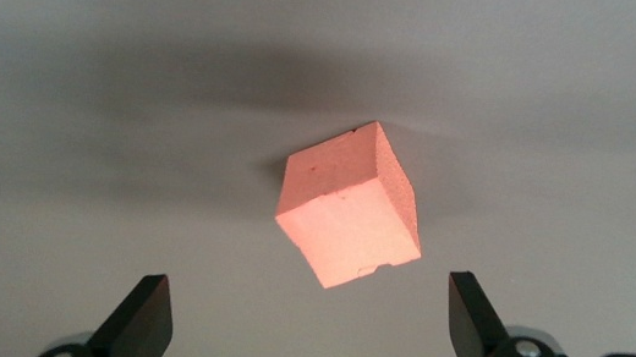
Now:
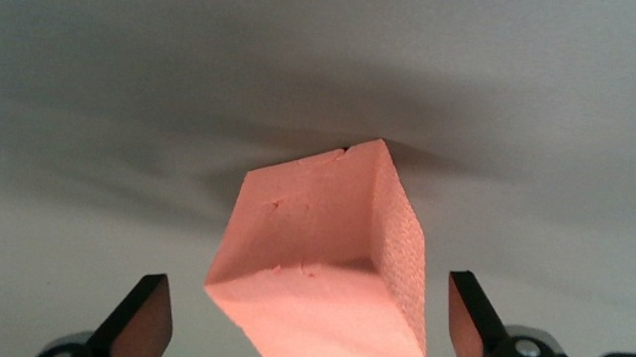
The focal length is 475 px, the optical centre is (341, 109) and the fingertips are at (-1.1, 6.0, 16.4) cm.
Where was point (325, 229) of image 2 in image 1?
[348, 172]
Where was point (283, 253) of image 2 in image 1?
[323, 190]
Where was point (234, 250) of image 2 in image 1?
[291, 195]
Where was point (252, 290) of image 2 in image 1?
[306, 214]
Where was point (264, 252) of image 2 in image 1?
[311, 192]
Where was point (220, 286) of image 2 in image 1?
[285, 215]
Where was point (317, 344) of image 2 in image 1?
[349, 252]
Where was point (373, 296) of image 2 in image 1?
[382, 208]
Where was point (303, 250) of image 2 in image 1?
[336, 187]
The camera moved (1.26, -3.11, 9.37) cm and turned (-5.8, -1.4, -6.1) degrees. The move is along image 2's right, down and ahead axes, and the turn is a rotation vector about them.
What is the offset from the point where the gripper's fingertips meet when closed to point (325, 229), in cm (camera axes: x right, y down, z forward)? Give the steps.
Same point in image 1: (348, 172)
Lens distortion: small
Without the rotation = (348, 172) rotated by (5.8, 1.4, 6.1) degrees = (355, 125)
Shift in y = 125 - 229 = -104 px
Pixels from centre = 125 - 109 = 16 px
Depth = (focal length × move down - pixels from centre × move ahead) / shift = (475 × (-3.11) - 16 × 9.37) / (-104) = (-1477.25 - 149.92) / (-104) = -1627.17 / (-104) = 15.6 cm
Right of the camera = (x - centre x) × depth / focal length = (325 - 341) × 15.6 / 475 = -0.5 cm
Down from the camera = (y - centre y) × depth / focal length = (229 - 109) × 15.6 / 475 = 3.9 cm
From the fingertips = (right, down, depth) - fingertips = (-0.5, 3.9, 15.6) - (-1.1, 6.0, 16.4) = (0.6, -2.1, -0.8) cm
Between the fingers? no
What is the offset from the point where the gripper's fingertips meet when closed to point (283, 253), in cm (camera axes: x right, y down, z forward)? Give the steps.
Same point in image 1: (323, 190)
Lens distortion: small
Without the rotation = (323, 190) rotated by (5.8, 1.4, 6.1) degrees = (329, 140)
Shift in y = 140 - 253 = -113 px
Pixels from centre = 140 - 109 = 31 px
Depth = (focal length × move down - pixels from centre × move ahead) / shift = (475 × (-3.11) - 31 × 9.37) / (-113) = (-1477.25 - 290.47) / (-113) = -1767.72 / (-113) = 15.6 cm
Right of the camera = (x - centre x) × depth / focal length = (283 - 341) × 15.6 / 475 = -1.9 cm
Down from the camera = (y - centre y) × depth / focal length = (253 - 109) × 15.6 / 475 = 4.7 cm
From the fingertips = (right, down, depth) - fingertips = (-1.9, 4.7, 15.6) - (-1.1, 6.0, 16.4) = (-0.8, -1.3, -0.8) cm
Between the fingers? maybe
